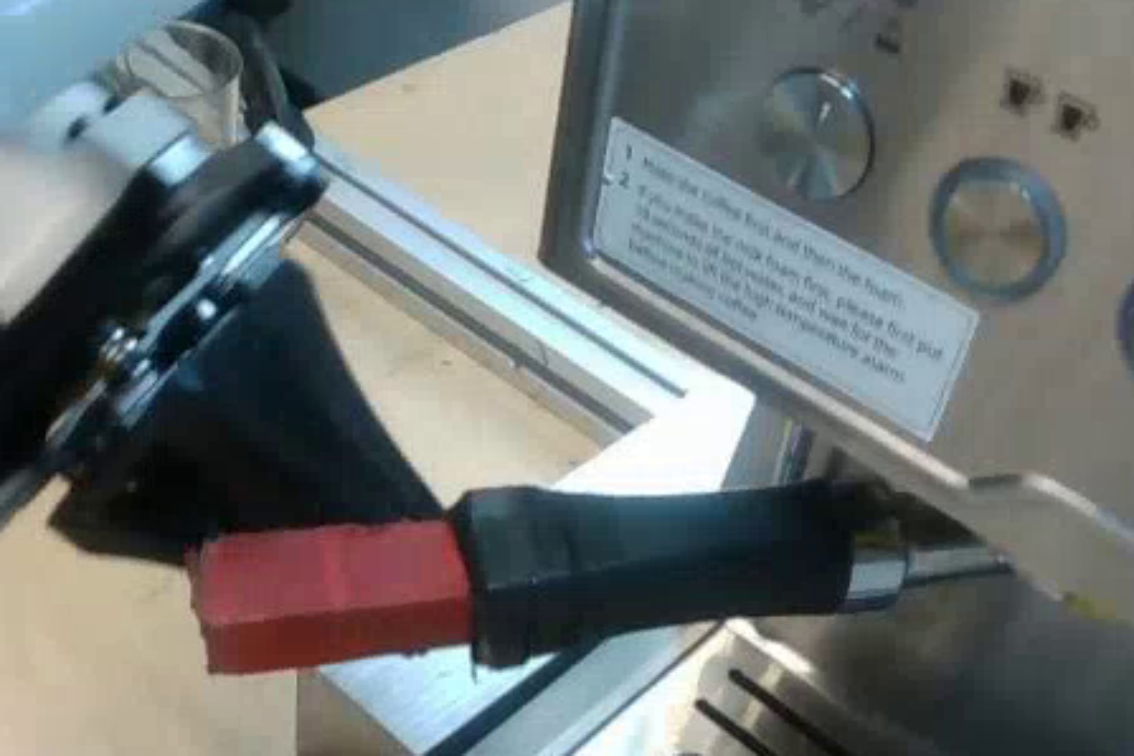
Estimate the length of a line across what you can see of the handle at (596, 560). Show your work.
Physical span ≈ 3.0 cm
Edges: (586, 495), (609, 638)
Apparent span = √((609 − 586)² + (638 − 495)²) = 145 px
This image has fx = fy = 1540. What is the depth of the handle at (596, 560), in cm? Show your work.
Distance from the camera = focal length × physical span / apparent span = 1540 × 3.0 / 145 = 31.9 cm
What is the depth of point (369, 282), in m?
0.64
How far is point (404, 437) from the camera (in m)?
0.58
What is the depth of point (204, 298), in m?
0.28
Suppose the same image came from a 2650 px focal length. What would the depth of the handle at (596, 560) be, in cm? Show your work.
Distance from the camera = focal length × physical span / apparent span = 2650 × 3.0 / 145 = 54.8 cm
